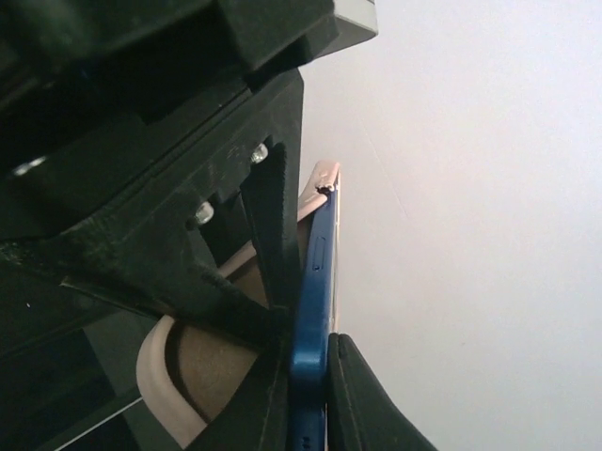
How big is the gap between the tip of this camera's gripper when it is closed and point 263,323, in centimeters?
1.4

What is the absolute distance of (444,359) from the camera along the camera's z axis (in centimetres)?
53.3

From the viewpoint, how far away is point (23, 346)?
28.2cm

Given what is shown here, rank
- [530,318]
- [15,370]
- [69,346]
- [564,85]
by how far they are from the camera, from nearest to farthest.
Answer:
[15,370]
[69,346]
[564,85]
[530,318]

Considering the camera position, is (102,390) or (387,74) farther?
(387,74)

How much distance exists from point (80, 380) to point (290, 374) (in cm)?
30.6

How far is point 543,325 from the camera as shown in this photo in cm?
45.7

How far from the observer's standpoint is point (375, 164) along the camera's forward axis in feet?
1.729

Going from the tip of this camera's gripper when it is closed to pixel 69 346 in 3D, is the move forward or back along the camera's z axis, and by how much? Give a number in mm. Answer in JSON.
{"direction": "forward", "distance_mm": 209}

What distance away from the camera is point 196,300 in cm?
7.4

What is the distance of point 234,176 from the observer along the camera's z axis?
0.075 m

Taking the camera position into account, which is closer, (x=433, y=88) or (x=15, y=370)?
(x=15, y=370)

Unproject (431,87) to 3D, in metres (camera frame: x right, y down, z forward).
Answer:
(0.172, -0.178, 0.469)

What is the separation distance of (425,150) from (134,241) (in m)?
0.485

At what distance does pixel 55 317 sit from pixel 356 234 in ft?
1.303

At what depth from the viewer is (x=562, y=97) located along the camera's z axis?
402mm

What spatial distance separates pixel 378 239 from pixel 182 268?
1.645ft

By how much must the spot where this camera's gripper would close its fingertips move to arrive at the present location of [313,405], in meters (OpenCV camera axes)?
(0.001, 0.002, -0.022)

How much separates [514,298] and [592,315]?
0.264 ft

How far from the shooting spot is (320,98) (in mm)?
550

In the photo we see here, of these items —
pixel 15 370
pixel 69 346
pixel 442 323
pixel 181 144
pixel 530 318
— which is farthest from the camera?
pixel 442 323

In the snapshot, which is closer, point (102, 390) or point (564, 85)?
point (102, 390)

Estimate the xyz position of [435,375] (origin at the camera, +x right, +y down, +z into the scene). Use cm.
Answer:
(20.6, 22.2, 54.4)

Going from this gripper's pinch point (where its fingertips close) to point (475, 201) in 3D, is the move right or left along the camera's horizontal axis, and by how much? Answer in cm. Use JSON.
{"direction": "right", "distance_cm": 22.6}

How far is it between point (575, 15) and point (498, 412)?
1.631 ft

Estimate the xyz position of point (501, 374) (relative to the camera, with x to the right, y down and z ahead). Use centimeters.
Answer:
(27.8, 20.1, 49.5)

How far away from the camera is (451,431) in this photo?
0.550m
